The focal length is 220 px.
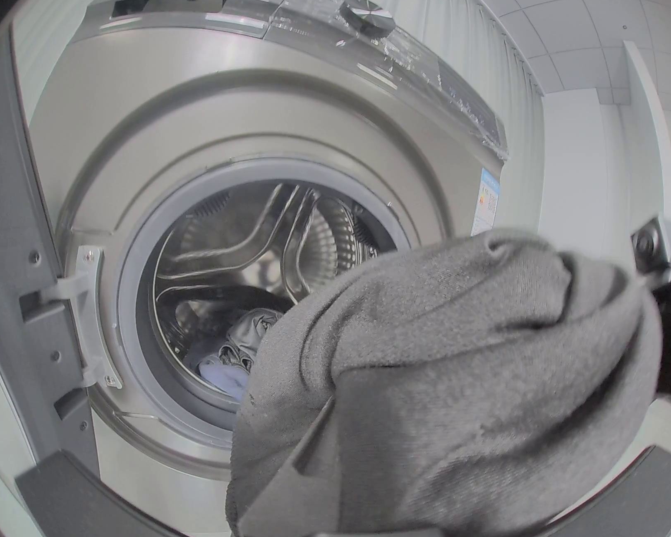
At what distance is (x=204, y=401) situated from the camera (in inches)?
8.72

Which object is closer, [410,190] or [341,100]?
[341,100]

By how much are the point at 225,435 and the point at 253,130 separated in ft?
1.02

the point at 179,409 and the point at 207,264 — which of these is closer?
the point at 179,409

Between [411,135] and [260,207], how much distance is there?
1.093ft

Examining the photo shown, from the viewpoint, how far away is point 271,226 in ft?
1.46

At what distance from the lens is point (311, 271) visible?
514 millimetres

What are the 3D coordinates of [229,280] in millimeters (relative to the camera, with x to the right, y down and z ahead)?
(-224, 24, 434)

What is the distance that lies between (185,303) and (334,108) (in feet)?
1.51

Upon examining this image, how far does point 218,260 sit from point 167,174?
0.31m

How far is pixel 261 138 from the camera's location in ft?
0.53

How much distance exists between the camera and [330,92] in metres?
0.16

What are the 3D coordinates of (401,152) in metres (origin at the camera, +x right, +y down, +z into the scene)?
(0.068, -0.125, 0.207)

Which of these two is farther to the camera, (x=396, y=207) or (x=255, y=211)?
(x=255, y=211)

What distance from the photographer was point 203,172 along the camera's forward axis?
0.14 meters

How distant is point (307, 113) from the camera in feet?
0.55

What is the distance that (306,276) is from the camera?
1.659ft
